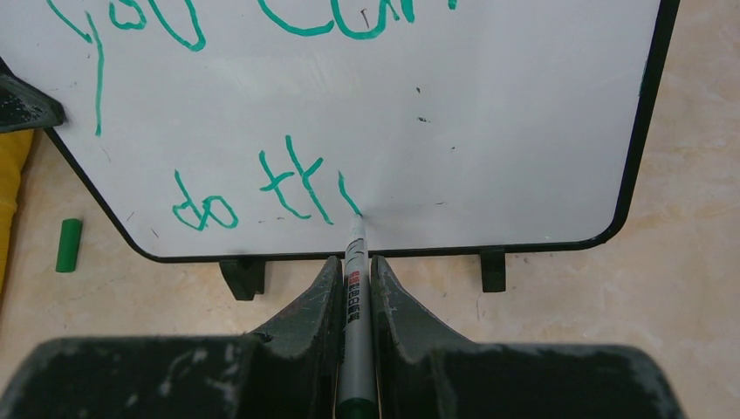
Operator: How far is the slim grey marker at [353, 292] from the point at [105, 155]?
Robot: 7.2 inches
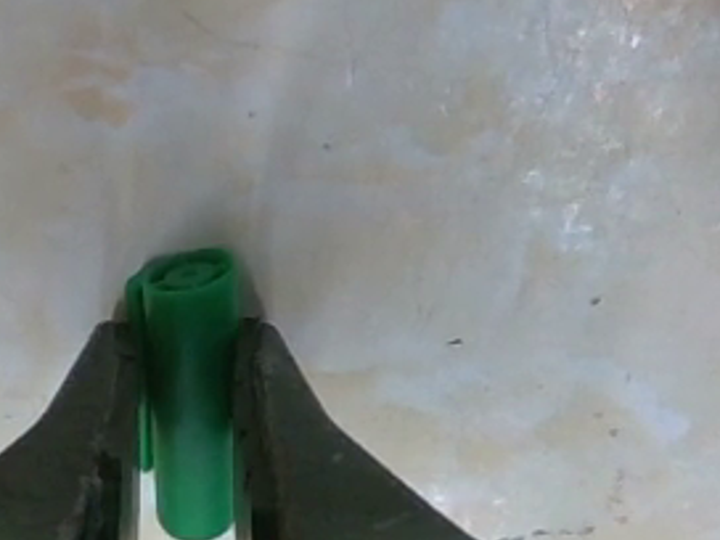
Operator: How far is the point at [570, 512] from the green cap at [189, 393]?
Robot: 2.4 inches
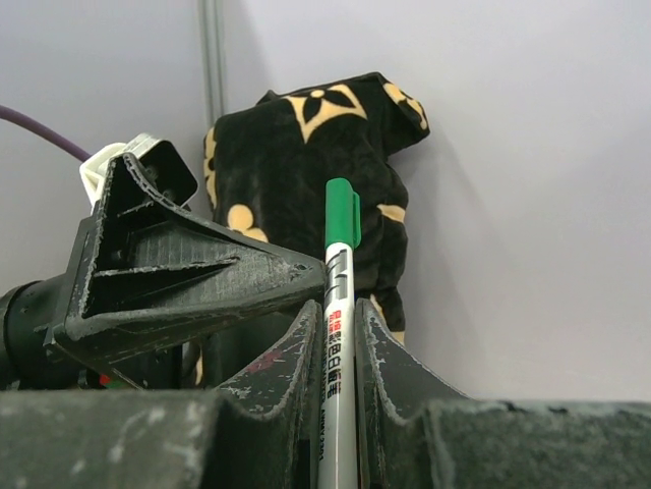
Operator: How far is the point at [190, 191] from the capped green marker at [341, 217]?
Robot: 5.8 inches
